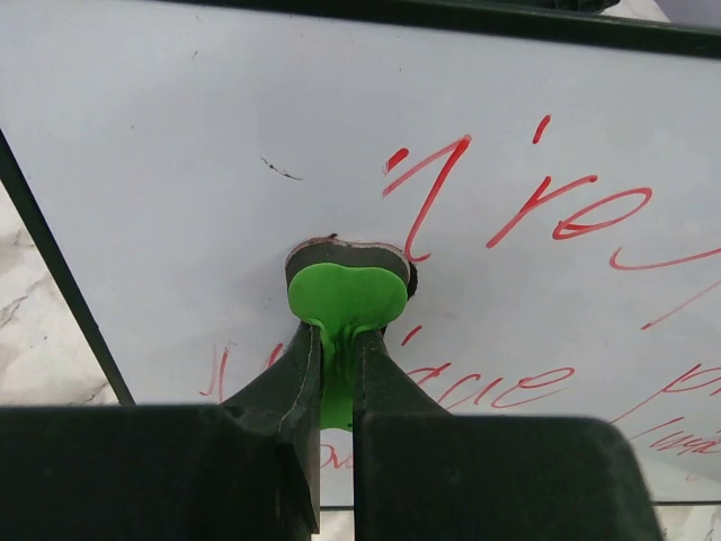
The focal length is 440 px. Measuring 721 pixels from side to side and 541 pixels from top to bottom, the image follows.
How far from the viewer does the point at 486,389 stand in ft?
0.652

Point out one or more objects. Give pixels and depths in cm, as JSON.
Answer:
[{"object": "green eraser", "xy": [346, 295], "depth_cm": 13.0}, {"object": "board", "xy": [204, 158], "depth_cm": 11.8}]

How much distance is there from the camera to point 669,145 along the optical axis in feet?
0.398

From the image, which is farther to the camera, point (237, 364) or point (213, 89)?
point (237, 364)

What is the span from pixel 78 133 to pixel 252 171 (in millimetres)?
45

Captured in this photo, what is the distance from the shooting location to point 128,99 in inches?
4.27

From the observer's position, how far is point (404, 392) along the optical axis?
0.089 meters

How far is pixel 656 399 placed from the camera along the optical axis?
8.43 inches

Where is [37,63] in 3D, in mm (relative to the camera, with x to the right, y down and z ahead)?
(-76, -49, 101)

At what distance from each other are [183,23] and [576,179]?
0.110 meters

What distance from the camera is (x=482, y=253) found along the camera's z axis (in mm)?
145

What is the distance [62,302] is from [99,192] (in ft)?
0.754

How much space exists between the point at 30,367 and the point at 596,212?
1.113ft

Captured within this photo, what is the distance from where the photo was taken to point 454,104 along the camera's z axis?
11.1cm

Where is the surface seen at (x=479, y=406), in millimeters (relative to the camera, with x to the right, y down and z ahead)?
(55, 62, 209)

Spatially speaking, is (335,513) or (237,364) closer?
(237,364)

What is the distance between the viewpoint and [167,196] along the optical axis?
0.410 ft

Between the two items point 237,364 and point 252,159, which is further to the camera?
point 237,364
